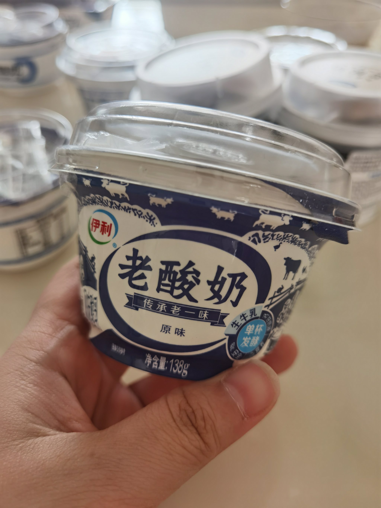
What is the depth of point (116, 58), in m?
0.277
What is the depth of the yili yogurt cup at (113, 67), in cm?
31.0
